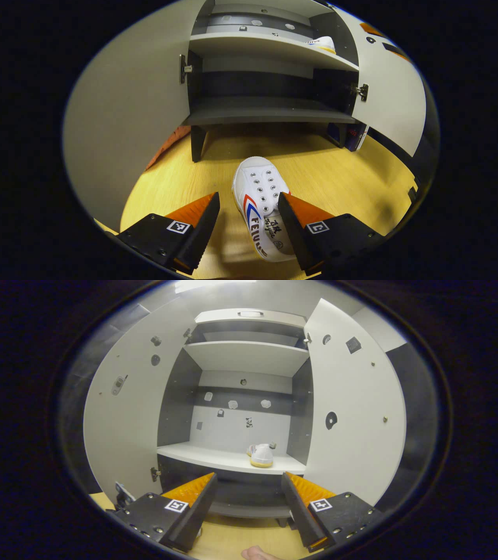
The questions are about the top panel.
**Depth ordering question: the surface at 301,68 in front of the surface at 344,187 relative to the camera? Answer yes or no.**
no

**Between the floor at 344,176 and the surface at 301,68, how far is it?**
~46 cm

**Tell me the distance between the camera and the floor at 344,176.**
~24 cm

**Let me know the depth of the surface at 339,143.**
~34 cm

